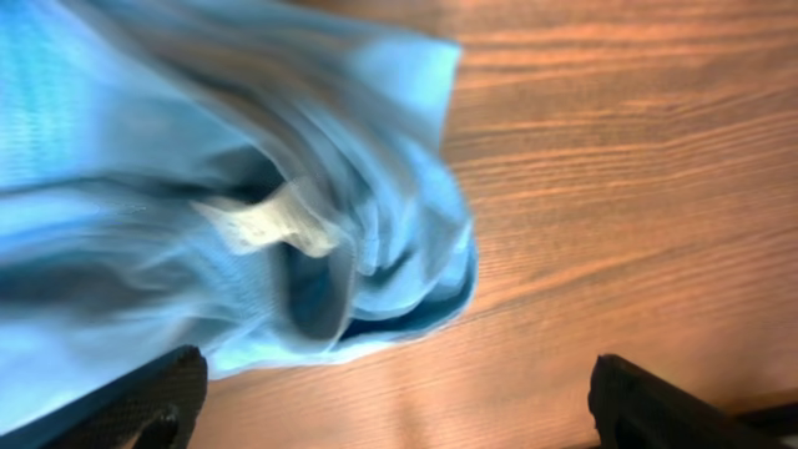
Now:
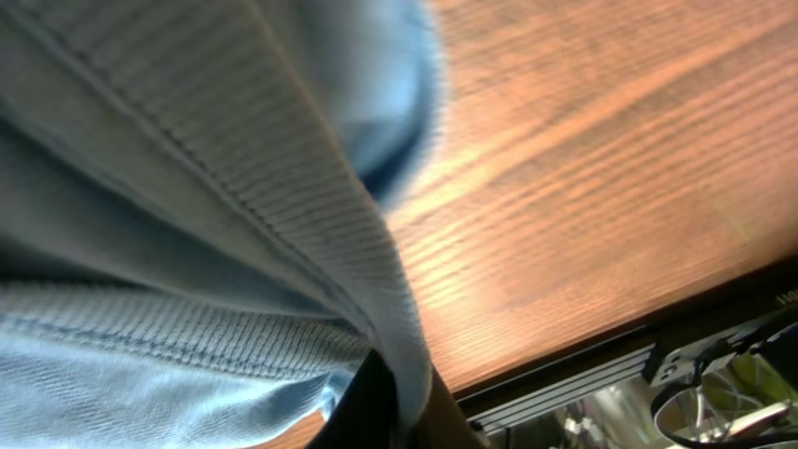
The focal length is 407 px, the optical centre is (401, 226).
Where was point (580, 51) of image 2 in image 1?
[549, 247]
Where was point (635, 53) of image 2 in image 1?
[578, 253]
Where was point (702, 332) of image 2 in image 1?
out of view
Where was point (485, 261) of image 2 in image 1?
[482, 360]
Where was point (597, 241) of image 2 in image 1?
[557, 365]
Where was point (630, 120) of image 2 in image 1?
[577, 288]
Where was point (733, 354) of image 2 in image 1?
out of view
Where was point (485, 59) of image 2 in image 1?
[502, 242]
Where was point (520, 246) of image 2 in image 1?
[506, 355]
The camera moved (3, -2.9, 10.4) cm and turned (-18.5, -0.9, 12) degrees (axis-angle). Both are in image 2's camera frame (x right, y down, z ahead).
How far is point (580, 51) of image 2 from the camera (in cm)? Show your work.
In image 1: (549, 247)
Lens distortion: small
Corrected for the turn = (549, 247) rotated by (18.5, 0.9, -12) degrees = (551, 79)
Disparity in x = 551 - 580 = -29 px
Pixels from centre = 551 - 401 = 150 px
Depth = (focal length * move right - pixels from centre * move ahead) / disparity = (407 * 3 - 150 * 10.4) / (-29) = (1221 - 1560) / (-29) = -339 / (-29) = 11.7 cm
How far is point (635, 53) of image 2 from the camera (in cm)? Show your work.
In image 1: (578, 253)
Lens distortion: small
Corrected for the turn = (578, 253) rotated by (18.5, 0.9, -12) degrees = (582, 79)
Disparity in x = 582 - 635 = -53 px
Pixels from centre = 582 - 401 = 181 px
Depth = (focal length * move right - pixels from centre * move ahead) / disparity = (407 * 3 - 181 * 10.4) / (-53) = (1221 - 1882.4) / (-53) = -661.4 / (-53) = 12.5 cm
